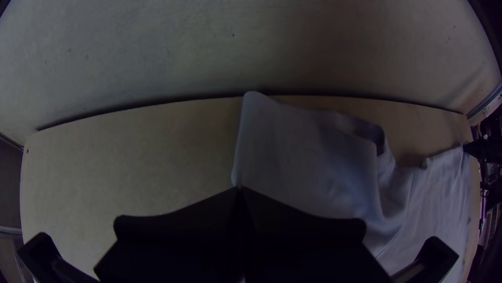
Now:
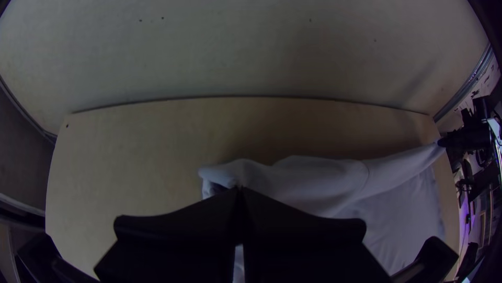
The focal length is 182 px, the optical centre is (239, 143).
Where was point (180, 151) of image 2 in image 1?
[150, 209]
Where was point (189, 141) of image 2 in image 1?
[165, 191]
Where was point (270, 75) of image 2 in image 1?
[315, 51]
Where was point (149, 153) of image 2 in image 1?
[105, 208]
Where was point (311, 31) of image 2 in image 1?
out of view
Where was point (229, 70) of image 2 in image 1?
[238, 40]
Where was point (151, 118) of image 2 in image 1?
[106, 140]
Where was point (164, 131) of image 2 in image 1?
[124, 168]
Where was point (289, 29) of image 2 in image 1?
out of view
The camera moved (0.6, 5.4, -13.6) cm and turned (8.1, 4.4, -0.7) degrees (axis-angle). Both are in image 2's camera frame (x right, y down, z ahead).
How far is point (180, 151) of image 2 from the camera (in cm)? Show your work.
Match in image 1: (150, 209)
Lens distortion: too large to triangulate
Depth ≈ 24.0 cm
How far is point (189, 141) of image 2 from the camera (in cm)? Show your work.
Match in image 1: (165, 191)
Lens distortion: too large to triangulate
Depth ≈ 24.9 cm
